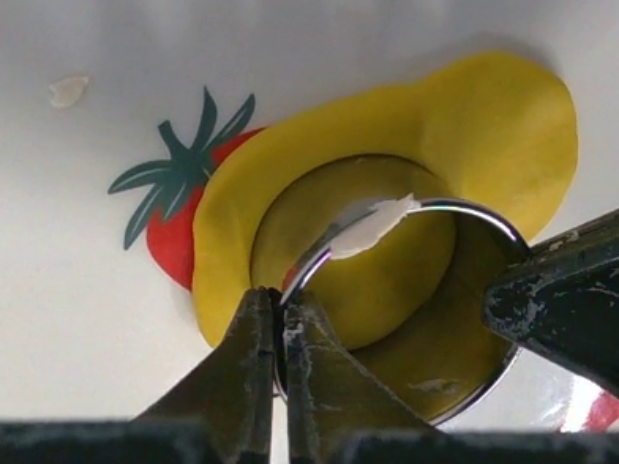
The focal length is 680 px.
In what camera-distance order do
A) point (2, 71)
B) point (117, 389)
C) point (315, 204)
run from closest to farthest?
1. point (2, 71)
2. point (315, 204)
3. point (117, 389)

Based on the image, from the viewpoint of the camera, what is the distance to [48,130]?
0.14 m

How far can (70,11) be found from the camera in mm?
128

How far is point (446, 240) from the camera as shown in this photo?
17.1 centimetres

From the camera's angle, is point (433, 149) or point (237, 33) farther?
point (433, 149)

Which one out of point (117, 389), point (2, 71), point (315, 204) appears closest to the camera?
point (2, 71)

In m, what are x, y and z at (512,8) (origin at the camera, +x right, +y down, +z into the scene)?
(0.046, -0.051, 0.154)

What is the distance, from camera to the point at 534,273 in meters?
0.14

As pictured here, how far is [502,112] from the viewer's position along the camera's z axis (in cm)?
16.1

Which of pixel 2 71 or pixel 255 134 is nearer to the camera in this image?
pixel 2 71

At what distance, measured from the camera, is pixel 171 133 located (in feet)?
0.48

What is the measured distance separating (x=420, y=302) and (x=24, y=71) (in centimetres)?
10.8

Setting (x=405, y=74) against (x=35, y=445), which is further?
(x=405, y=74)

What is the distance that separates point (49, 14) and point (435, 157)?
0.09 metres

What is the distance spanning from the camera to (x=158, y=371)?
17.4 centimetres

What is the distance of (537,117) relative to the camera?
0.17m

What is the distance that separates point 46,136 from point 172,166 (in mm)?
27

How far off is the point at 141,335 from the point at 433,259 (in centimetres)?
7.5

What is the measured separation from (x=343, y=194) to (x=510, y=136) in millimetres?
46

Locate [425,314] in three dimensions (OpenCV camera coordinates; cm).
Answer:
(2.9, 2.1, 17.5)

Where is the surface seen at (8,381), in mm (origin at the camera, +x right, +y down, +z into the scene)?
(-73, 36, 163)

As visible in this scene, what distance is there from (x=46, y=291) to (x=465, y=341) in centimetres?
9.9

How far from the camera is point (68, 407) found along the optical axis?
0.562ft
